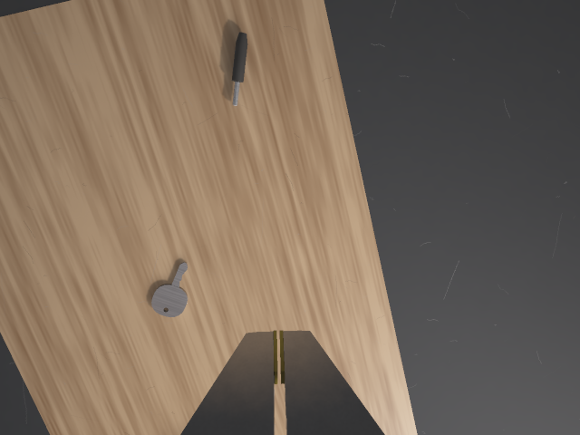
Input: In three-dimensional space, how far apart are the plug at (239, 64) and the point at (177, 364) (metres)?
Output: The distance is about 0.254 metres.
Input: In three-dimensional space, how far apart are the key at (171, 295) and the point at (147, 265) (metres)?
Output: The distance is about 0.032 metres.
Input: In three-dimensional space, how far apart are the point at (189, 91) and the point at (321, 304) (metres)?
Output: The distance is about 0.208 metres.
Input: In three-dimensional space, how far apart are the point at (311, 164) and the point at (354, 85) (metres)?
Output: The distance is about 0.071 metres.
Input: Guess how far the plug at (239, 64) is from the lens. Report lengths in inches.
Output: Roughly 11.5 inches from the viewpoint.
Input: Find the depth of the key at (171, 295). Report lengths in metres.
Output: 0.330 metres or so.
